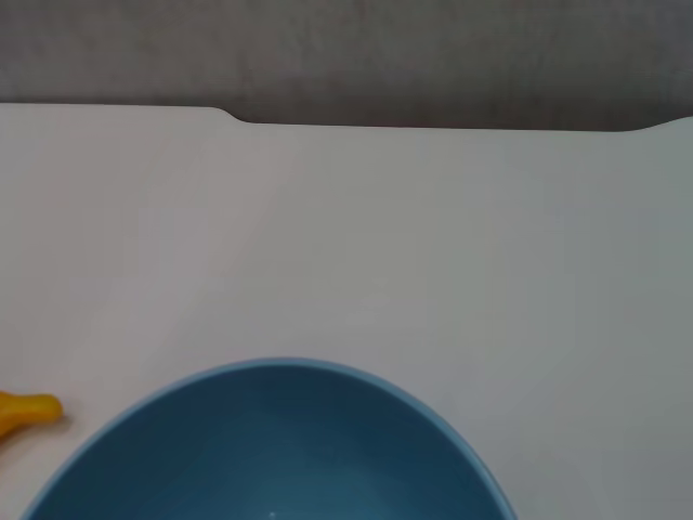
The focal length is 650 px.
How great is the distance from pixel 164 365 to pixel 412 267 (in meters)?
0.157

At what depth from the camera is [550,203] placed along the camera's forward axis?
0.415m

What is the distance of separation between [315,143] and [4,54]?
1.222 feet

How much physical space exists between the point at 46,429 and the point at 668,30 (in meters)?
0.445

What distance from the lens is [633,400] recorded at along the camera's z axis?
0.998 feet

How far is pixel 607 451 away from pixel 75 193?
1.476 ft

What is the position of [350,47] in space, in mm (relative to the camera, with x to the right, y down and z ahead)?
(-3, -167, 512)

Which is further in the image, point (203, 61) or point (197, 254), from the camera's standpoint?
point (203, 61)

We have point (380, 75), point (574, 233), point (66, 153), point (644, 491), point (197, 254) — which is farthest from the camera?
point (66, 153)

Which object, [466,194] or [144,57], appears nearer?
[466,194]

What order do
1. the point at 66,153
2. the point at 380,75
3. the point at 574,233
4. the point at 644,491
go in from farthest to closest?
the point at 66,153, the point at 380,75, the point at 574,233, the point at 644,491

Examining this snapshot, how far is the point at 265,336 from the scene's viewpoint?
1.253 feet

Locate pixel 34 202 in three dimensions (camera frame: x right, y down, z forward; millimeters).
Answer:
(-266, -50, 550)

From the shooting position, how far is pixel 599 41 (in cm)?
44.3

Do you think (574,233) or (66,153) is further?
(66,153)

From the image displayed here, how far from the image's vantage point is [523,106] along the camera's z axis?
0.495m

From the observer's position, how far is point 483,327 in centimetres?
35.3

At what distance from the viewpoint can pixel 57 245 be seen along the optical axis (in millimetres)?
495

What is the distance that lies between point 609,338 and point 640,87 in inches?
8.36

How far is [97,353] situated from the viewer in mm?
400

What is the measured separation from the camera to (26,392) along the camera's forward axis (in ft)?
1.277

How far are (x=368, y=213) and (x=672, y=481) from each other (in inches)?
9.62

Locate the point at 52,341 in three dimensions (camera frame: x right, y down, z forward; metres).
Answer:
(-0.190, 0.051, 0.417)
